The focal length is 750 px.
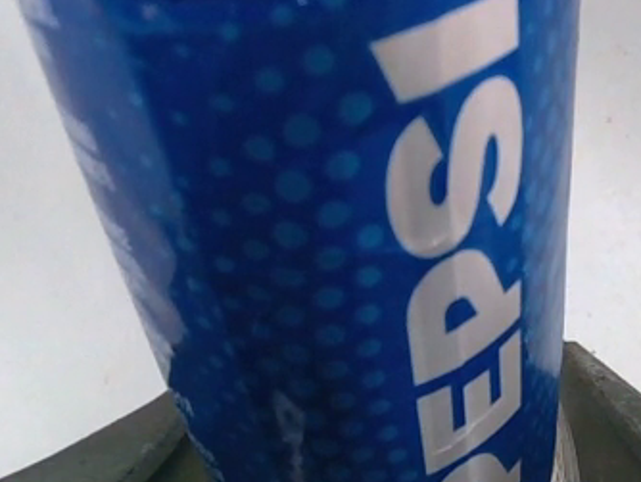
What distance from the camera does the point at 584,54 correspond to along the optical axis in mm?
301

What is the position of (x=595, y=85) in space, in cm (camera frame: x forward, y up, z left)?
(29.8, 6.4, -11.3)

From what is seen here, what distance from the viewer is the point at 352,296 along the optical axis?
0.063 meters

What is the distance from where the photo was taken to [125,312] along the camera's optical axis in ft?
1.261

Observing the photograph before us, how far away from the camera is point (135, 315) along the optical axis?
0.383m

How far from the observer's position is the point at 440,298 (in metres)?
0.065

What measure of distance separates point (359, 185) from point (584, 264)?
0.856 ft

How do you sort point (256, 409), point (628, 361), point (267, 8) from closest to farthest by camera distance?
point (267, 8) → point (256, 409) → point (628, 361)

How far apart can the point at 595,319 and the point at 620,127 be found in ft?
0.258

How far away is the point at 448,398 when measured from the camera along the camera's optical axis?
0.235ft

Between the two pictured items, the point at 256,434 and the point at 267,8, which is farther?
the point at 256,434

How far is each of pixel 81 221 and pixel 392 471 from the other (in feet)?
1.142

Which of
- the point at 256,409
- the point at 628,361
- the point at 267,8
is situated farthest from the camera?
the point at 628,361

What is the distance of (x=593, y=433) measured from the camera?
0.108m

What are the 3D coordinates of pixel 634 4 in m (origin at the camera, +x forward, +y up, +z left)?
(0.294, 0.096, -0.127)

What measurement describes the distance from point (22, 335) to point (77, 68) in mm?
381

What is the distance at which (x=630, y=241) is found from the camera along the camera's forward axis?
0.289m

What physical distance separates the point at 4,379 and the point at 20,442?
3.4 cm

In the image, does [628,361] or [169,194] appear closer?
[169,194]

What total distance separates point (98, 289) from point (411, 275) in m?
0.349

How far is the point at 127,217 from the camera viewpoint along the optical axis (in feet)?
0.212

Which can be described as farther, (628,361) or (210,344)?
(628,361)

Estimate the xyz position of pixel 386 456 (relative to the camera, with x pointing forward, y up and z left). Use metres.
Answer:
(0.074, -0.021, -0.007)
